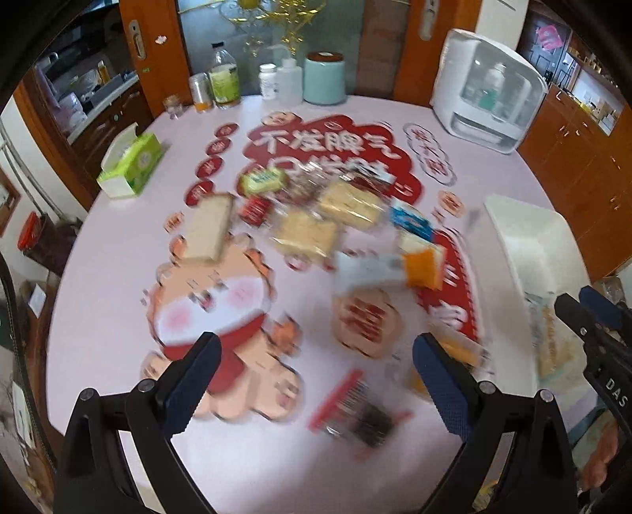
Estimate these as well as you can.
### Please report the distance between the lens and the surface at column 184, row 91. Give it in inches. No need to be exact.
Looks like 19 in.

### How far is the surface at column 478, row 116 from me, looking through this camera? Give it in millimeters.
Looks like 390 mm.

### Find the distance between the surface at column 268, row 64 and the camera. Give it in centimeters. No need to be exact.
48 cm from the camera.

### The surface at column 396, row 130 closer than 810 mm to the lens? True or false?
true

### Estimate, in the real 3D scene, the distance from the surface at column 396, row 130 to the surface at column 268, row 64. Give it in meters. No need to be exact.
I'd say 0.40 m.

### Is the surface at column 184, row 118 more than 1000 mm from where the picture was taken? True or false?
false

